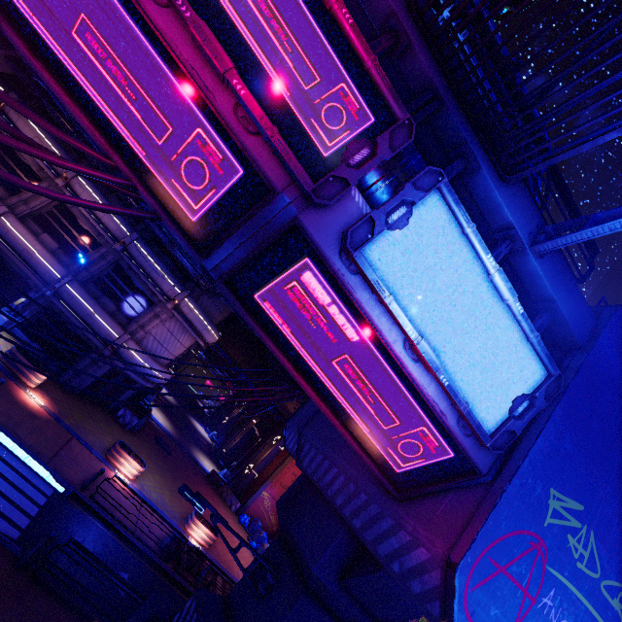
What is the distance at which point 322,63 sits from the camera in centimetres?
345

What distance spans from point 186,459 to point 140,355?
1362cm

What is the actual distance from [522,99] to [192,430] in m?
44.3

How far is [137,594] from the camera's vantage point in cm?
982

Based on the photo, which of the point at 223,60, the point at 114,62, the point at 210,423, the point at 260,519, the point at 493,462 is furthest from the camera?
the point at 210,423

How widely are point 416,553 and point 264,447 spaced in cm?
3240

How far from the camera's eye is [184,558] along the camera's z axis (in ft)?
50.6

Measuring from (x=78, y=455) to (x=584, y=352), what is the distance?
1992 centimetres

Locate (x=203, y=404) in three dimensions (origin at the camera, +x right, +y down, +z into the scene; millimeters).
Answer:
(-23827, 20808, 69000)

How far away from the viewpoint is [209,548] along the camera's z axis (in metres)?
19.3

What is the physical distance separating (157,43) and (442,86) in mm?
3711

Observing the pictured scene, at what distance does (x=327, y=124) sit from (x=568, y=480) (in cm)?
640

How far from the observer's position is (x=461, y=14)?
488cm

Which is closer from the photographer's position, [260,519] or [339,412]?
[339,412]

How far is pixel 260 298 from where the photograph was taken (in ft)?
14.4

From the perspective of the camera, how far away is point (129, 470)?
57.5 ft

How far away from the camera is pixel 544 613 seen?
15.2 feet

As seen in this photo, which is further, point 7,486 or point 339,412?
point 7,486

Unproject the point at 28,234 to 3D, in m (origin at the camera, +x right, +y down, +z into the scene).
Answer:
(-16.77, -4.53, 18.47)

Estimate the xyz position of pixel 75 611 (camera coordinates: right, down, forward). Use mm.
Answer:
(-6980, 8909, 9211)

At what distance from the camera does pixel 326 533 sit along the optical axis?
6.93 metres

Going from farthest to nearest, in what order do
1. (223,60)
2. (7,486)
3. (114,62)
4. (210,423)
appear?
(210,423) > (7,486) > (114,62) > (223,60)

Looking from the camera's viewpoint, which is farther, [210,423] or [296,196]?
[210,423]
